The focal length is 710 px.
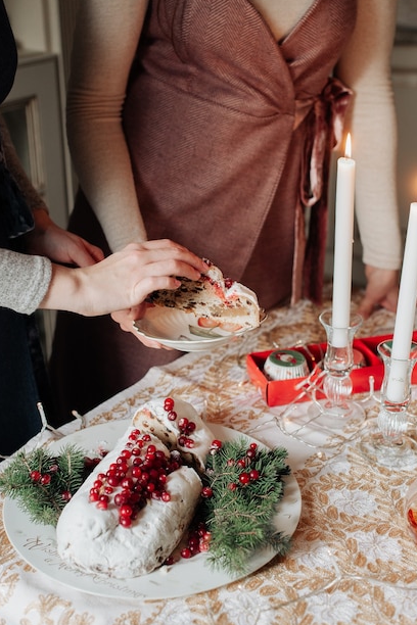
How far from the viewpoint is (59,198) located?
2.16 metres

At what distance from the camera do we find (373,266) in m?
1.46

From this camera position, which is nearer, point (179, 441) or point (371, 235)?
point (179, 441)

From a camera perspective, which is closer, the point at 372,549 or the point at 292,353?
the point at 372,549

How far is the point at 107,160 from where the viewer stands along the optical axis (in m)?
1.29

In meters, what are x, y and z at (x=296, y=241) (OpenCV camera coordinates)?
(0.18, -0.15, 1.47)

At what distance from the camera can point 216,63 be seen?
1255 mm

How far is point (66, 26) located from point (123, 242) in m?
1.06

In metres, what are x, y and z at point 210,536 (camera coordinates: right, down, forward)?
(0.00, 0.24, 0.76)

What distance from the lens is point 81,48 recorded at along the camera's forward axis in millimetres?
1236

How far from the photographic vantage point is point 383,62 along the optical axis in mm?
1415

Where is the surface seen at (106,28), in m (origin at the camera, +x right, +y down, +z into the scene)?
(-0.17, -0.48, 1.20)

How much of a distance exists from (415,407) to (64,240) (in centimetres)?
63

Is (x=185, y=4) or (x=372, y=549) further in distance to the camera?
(x=185, y=4)

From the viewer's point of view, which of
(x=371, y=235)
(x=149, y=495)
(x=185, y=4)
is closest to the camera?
(x=149, y=495)

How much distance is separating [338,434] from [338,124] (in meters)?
0.67

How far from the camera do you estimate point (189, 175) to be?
1.36 m

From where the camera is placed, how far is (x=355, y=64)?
1407 mm

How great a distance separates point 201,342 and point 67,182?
4.38ft

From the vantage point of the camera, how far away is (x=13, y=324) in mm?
1211

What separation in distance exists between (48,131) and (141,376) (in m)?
0.97

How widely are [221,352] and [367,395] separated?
265 millimetres

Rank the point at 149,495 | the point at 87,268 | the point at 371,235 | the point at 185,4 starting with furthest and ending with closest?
the point at 371,235, the point at 185,4, the point at 87,268, the point at 149,495
